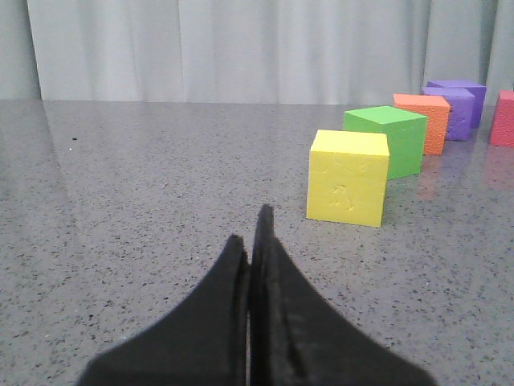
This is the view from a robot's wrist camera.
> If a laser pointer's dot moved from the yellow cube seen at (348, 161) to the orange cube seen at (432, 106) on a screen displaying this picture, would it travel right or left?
right
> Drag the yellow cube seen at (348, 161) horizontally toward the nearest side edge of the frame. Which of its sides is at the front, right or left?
right
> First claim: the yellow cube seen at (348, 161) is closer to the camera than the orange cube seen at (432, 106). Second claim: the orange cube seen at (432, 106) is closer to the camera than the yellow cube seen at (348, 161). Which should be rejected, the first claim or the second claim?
the second claim
